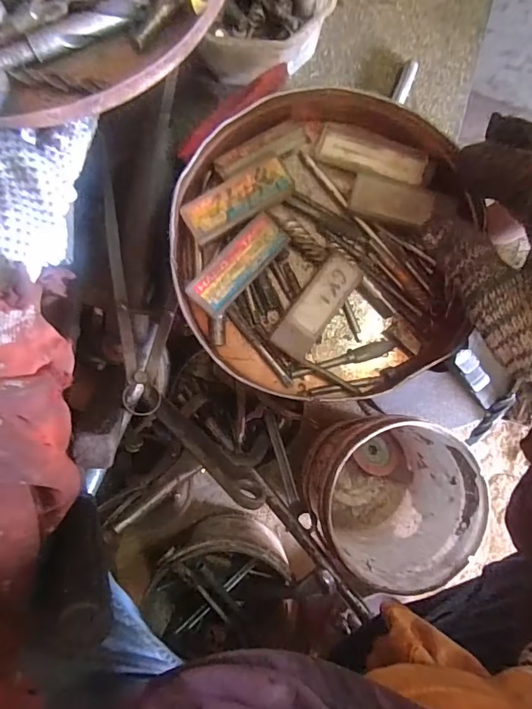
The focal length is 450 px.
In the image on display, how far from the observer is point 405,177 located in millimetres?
316

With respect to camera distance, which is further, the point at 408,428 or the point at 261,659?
the point at 408,428

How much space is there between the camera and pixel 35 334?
0.236 meters

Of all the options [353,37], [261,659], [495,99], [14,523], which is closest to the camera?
[14,523]

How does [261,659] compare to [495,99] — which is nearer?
[261,659]

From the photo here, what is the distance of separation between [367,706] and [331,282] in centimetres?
25.3

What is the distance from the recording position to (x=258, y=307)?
0.321 m

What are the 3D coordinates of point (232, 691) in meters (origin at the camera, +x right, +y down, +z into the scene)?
(-0.018, 0.187, 0.241)

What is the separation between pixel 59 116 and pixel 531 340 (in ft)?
0.859

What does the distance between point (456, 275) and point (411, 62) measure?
232 mm

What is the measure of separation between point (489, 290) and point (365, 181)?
114mm

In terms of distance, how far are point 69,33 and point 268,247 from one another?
0.152 meters

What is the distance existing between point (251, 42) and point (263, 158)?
0.101 meters

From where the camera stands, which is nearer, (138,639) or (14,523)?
(14,523)

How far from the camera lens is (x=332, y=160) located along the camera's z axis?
0.322 meters

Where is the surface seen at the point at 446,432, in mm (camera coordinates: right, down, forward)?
(213, 93, 520)

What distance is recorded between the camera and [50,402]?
0.791 ft

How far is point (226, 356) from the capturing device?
321 mm

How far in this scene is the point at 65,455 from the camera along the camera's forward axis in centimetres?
27.7

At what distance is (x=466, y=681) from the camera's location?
26.6 cm

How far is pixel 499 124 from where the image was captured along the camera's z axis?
11.21 inches

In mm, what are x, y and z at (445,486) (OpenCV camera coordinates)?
(243, 179, 595)

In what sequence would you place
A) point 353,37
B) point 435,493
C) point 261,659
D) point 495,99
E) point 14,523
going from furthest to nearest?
point 435,493, point 495,99, point 353,37, point 261,659, point 14,523
